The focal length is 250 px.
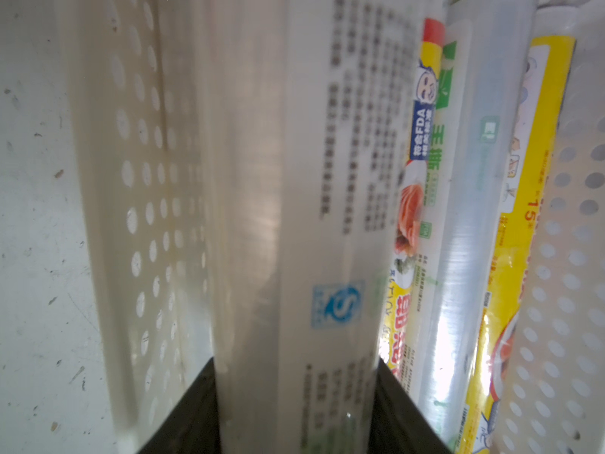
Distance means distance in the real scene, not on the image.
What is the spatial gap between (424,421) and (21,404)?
230 mm

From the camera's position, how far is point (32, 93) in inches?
4.93

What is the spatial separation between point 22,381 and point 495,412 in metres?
0.317

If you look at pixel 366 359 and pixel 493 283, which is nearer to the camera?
pixel 366 359

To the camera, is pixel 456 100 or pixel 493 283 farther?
pixel 493 283

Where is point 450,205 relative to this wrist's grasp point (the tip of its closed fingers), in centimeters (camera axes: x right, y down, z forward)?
(8.8, -6.1, 5.4)

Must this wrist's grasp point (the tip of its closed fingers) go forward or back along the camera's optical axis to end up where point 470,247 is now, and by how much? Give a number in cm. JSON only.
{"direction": "forward", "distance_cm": 5.7}

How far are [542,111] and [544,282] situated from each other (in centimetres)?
10.4

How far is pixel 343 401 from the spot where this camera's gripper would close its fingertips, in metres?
0.038

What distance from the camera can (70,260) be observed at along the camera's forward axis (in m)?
0.144

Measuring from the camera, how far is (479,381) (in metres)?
0.181

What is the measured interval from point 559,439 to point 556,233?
126mm

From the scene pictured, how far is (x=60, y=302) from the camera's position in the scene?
0.480 ft

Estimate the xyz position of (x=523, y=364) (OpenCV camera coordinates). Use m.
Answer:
(0.159, 0.093, 0.188)

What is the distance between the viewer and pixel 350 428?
0.065 metres

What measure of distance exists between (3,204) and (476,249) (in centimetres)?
26.5

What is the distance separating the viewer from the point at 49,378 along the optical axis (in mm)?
153

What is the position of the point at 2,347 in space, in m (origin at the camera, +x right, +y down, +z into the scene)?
(-0.177, 0.066, 0.144)

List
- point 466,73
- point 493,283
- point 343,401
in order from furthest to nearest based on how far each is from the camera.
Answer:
point 493,283
point 466,73
point 343,401

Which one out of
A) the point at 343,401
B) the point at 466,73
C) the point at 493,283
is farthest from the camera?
the point at 493,283

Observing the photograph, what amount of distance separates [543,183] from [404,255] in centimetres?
10.3

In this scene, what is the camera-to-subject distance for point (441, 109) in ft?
0.460

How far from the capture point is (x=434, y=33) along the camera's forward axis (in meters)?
0.126

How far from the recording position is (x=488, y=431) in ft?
0.626

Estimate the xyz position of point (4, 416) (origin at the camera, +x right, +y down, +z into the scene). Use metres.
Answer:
(-0.184, 0.110, 0.151)

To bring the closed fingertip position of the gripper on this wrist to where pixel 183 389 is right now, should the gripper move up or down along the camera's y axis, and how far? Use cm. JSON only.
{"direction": "down", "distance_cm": 3.5}

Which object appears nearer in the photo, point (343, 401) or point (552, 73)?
point (343, 401)
